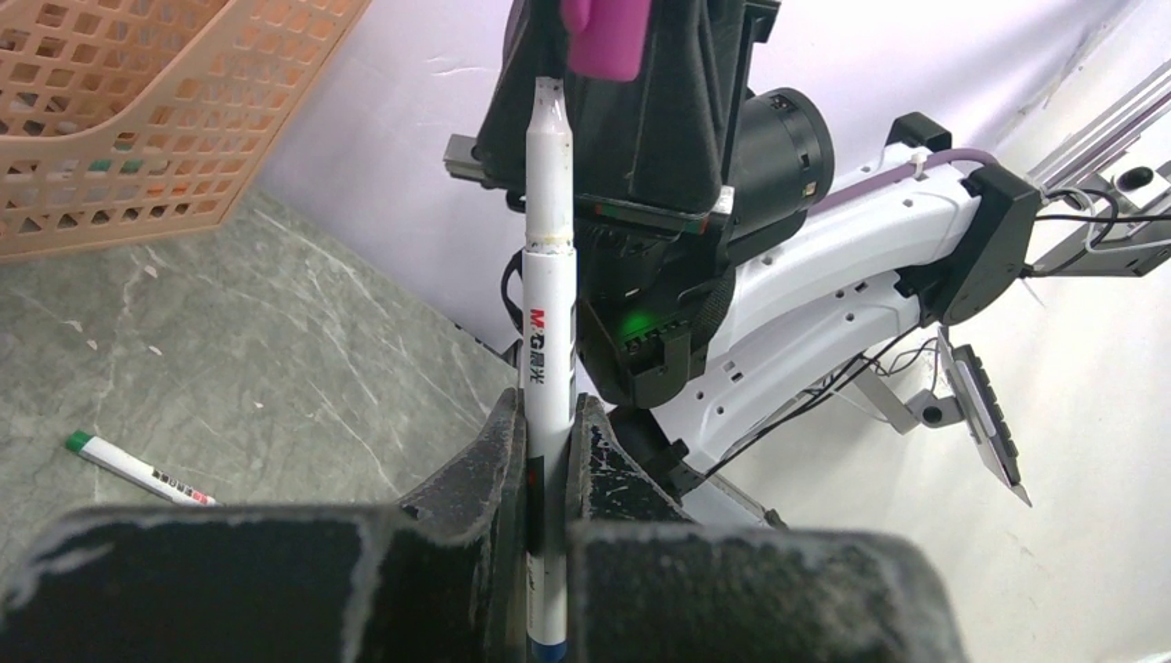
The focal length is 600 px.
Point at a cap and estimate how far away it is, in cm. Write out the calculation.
Location: (605, 36)
Opposite edges: (569, 41), (645, 41)
Span in pixels = 645 - 569 = 76 px
True span: about 1.2 cm
Depth = focal length * true span / span in pixels = 600 * 1.2 / 76 = 9.5 cm
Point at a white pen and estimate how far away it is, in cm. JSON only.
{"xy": [548, 318], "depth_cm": 10.8}
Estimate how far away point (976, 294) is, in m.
0.384
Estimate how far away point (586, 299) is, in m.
0.283
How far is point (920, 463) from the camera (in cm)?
119.6
